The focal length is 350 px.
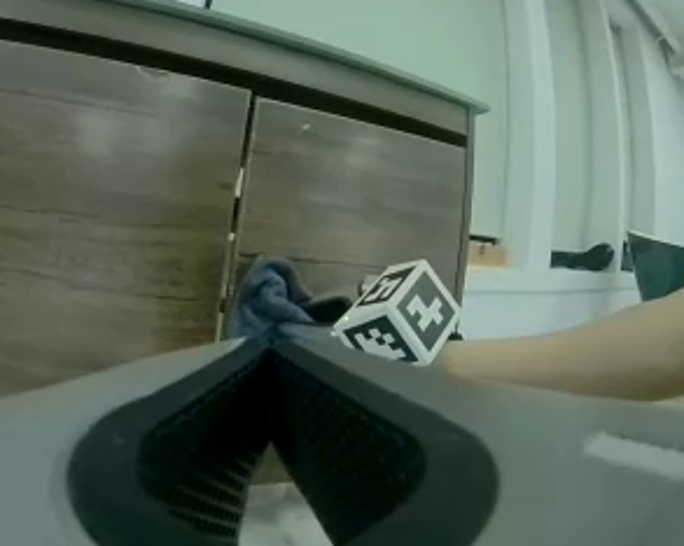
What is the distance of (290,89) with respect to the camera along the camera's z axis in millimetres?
404

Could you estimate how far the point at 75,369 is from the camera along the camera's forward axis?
34.7 cm

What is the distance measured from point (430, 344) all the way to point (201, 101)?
13.90 inches

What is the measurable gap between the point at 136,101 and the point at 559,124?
2282 millimetres

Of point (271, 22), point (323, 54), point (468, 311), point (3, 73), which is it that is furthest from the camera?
point (468, 311)

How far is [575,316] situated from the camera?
186.9cm

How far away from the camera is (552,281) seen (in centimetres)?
169.3

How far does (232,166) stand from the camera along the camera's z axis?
0.390 m

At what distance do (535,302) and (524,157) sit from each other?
0.669 metres

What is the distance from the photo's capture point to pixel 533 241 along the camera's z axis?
1.595m

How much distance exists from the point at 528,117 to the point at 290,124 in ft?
5.193

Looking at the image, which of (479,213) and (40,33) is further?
(479,213)

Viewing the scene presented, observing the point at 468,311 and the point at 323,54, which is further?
the point at 468,311

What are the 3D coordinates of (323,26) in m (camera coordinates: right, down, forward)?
(-0.034, -0.896, 1.088)

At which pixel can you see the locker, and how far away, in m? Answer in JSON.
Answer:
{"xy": [96, 213], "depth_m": 0.324}

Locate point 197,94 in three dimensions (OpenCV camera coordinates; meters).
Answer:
(-0.167, -0.206, 0.349)

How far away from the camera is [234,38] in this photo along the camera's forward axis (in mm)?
352

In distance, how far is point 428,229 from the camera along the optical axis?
54.7 cm
